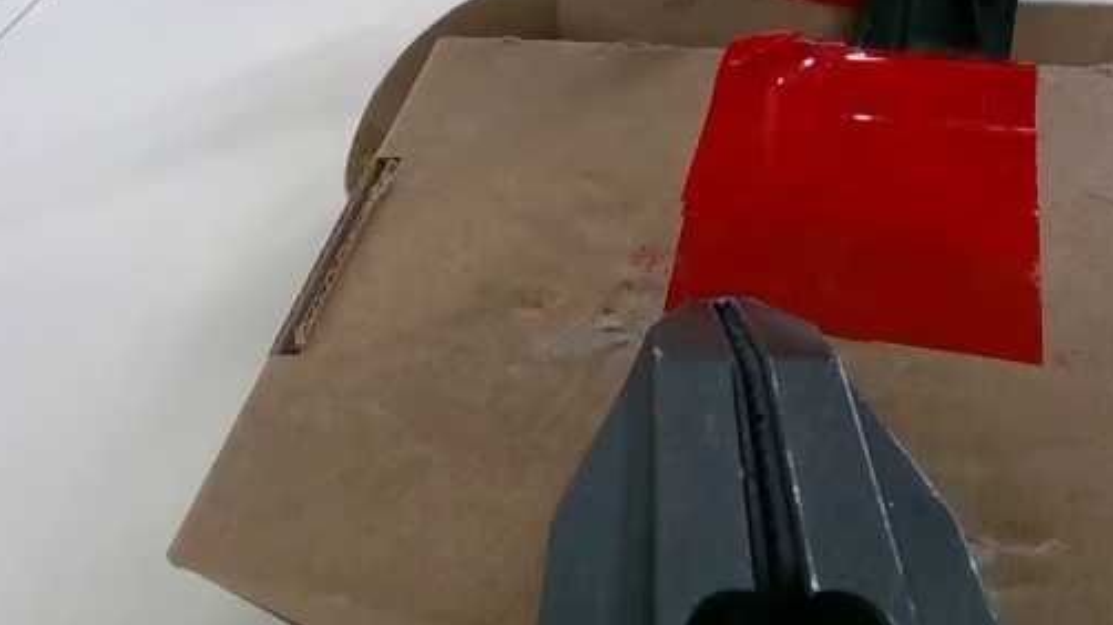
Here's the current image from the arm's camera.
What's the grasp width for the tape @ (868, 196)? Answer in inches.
Approximately 1.8 inches.
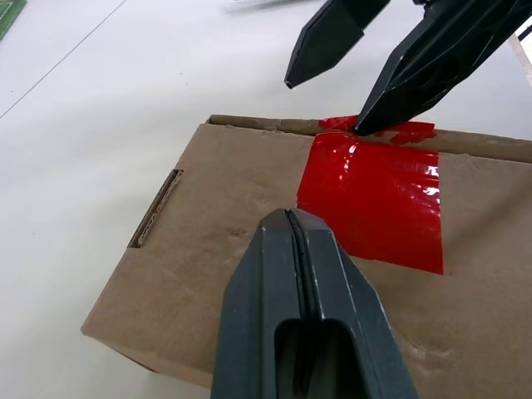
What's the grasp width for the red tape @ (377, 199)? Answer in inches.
Approximately 1.8 inches.
